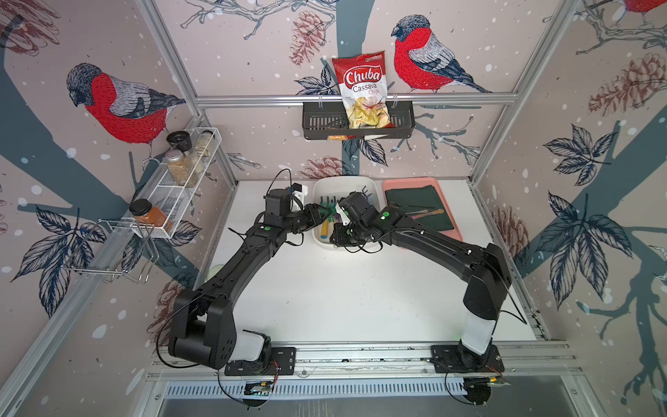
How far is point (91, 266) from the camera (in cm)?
55.6
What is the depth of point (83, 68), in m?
0.572
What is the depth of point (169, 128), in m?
0.846
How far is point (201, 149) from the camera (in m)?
0.850
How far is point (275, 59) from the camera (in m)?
0.872
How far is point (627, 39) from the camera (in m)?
0.594
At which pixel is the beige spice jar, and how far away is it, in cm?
(180, 167), 72.5 cm
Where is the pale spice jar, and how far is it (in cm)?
(204, 142), 86.9 cm
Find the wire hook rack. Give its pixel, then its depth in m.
(130, 248), 0.680 m
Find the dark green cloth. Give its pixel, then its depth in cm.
(419, 196), 115.8 cm
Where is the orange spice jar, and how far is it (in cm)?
(143, 211), 59.9 cm
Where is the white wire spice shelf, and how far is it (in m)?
(157, 211), 0.640 m
